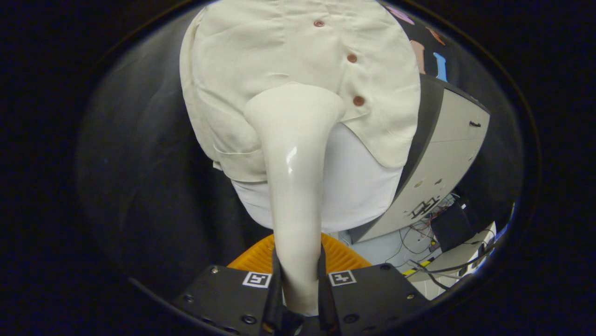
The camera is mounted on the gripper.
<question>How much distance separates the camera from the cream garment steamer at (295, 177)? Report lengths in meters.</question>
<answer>approx. 0.100 m</answer>
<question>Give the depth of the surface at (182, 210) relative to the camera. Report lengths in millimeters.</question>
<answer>approx. 272 mm</answer>
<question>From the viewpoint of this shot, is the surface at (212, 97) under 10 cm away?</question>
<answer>no</answer>
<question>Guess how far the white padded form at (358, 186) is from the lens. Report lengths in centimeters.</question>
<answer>approx. 26.6 cm</answer>
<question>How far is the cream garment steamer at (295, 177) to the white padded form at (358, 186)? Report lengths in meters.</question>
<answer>approx. 0.200 m</answer>
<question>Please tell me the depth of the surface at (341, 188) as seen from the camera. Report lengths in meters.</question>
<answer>approx. 0.265 m</answer>
